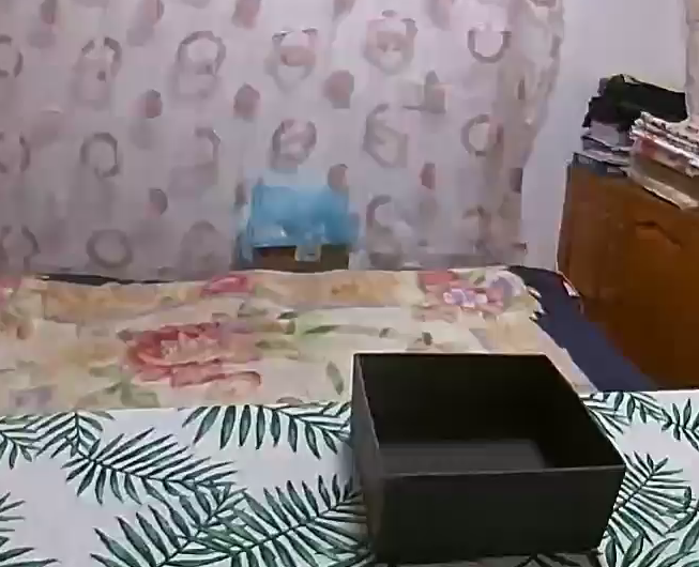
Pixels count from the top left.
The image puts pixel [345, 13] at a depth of two hundred seven centimetres.
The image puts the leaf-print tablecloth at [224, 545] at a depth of thirty-two centimetres.
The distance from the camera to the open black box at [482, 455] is forty-one centimetres.
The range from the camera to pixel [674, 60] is two hundred twenty-one centimetres.
